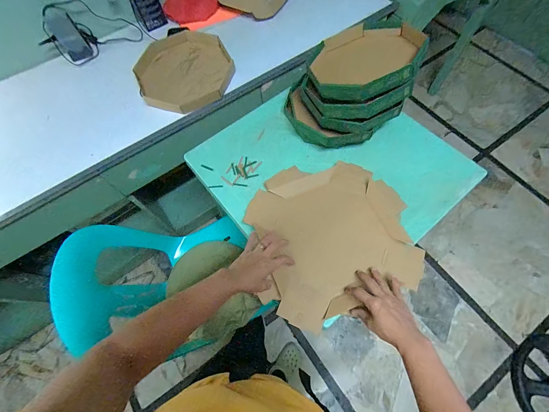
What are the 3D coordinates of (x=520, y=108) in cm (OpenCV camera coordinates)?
(152.2, -60.3, 163.1)

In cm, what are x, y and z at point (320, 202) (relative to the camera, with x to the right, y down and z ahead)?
(11.6, -0.9, 67.1)

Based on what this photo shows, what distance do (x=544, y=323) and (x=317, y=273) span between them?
1.28 metres

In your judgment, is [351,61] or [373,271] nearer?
[373,271]

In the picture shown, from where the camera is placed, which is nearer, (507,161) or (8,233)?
(8,233)

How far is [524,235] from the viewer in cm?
133.5

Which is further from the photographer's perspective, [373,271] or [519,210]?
[519,210]

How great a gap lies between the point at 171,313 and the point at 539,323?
5.118 ft

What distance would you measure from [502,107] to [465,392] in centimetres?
161.1

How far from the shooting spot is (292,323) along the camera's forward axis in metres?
0.56

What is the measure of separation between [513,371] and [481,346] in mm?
135

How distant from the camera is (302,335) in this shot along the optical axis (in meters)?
1.17

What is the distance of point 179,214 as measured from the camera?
1312 mm

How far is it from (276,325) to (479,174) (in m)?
0.95

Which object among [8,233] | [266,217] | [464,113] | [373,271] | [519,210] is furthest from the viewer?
[464,113]

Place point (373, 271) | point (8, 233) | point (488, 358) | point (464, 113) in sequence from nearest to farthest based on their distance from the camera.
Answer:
point (373, 271), point (8, 233), point (488, 358), point (464, 113)

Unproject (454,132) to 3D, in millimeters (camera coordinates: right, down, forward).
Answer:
(1089, -446, 1599)

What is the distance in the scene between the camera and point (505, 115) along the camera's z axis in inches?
63.48

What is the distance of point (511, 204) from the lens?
4.577ft

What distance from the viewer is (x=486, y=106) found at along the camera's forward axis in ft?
5.42

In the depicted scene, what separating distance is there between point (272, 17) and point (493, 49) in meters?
2.09

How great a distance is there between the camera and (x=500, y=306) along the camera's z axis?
47.18 inches

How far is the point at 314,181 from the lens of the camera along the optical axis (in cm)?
69.4
